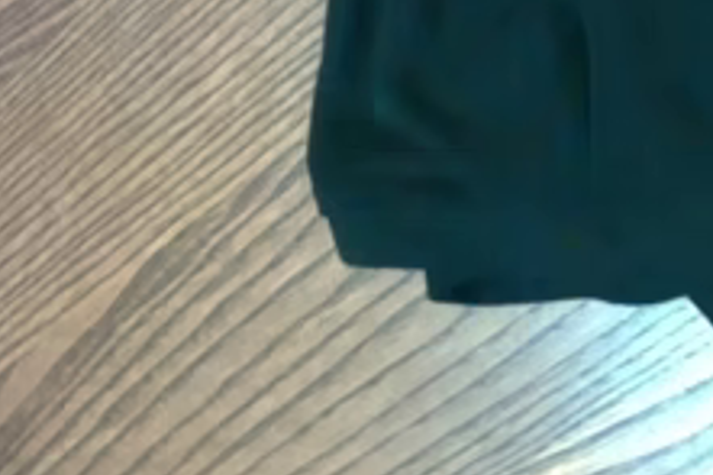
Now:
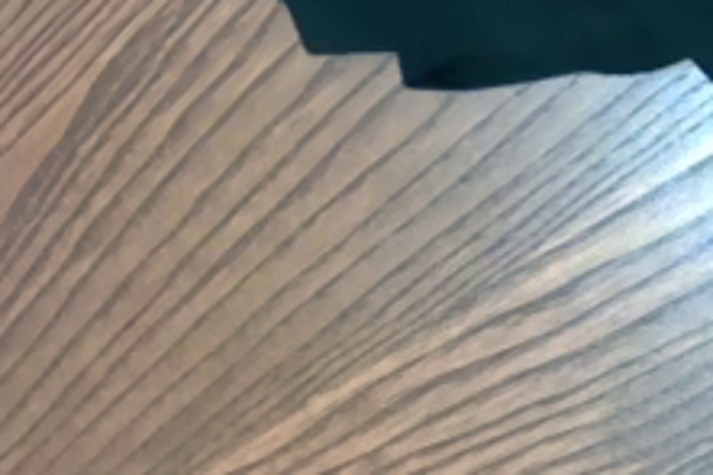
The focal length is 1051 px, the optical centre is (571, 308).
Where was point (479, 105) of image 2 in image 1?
[494, 318]
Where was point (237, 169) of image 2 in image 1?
[264, 358]
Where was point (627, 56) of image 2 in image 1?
[632, 287]
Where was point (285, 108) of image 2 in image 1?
[315, 307]
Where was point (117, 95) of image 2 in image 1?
[160, 282]
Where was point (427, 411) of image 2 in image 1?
out of view
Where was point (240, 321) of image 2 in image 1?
out of view
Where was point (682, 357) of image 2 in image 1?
out of view
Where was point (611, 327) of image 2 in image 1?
out of view
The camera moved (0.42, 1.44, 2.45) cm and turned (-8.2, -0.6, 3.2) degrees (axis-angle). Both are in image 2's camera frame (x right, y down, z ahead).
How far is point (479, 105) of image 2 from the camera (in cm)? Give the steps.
Match in image 1: (494, 318)
Lens distortion: small
Without the rotation = (494, 318) rotated by (8.2, 0.6, -3.2) degrees = (501, 171)
Disparity in y = 171 − 105 = 66 px
Pixels from centre = 171 − 308 = -137 px
Depth = (focal length × move down − pixels from centre × move ahead) ÷ disparity = (1051 × 1.44 − (-137) × 2.45) ÷ 66 = (1513.44 − (-335.65)) ÷ 66 = 1849.09 ÷ 66 = 28.0 cm
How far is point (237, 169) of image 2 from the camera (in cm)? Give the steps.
Match in image 1: (264, 358)
Lens distortion: small
Without the rotation = (264, 358) rotated by (8.2, 0.6, -3.2) degrees = (274, 224)
Disparity in y = 224 − 169 = 55 px
Pixels from centre = 224 − 308 = -84 px
Depth = (focal length × move down − pixels from centre × move ahead) ÷ disparity = (1051 × 1.44 − (-84) × 2.45) ÷ 55 = (1513.44 − (-205.8)) ÷ 55 = 1719.24 ÷ 55 = 31.3 cm
